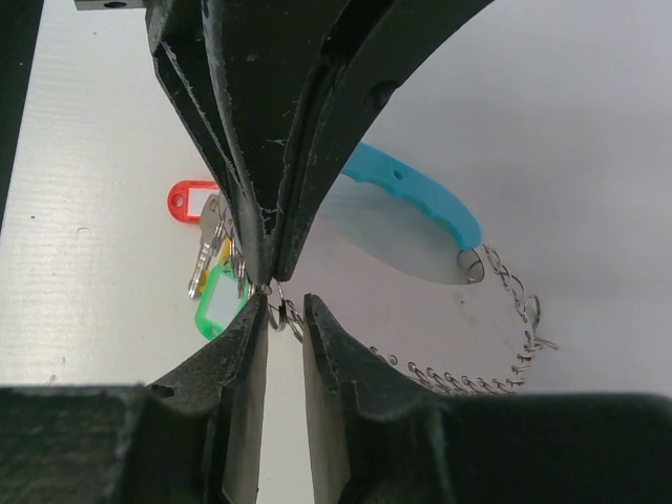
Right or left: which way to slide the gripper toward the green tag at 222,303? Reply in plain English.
Left, as far as I can tell.
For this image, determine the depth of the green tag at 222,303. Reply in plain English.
22.6 centimetres, roughly.
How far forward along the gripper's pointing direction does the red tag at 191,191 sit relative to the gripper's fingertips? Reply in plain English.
9.8 centimetres forward.
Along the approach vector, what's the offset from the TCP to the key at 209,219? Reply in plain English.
I'd say 8.0 centimetres.
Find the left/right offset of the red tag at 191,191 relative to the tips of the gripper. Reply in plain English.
5.0 centimetres to the left to line up with the red tag at 191,191.
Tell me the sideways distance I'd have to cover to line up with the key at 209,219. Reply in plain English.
3.9 centimetres to the left, roughly.
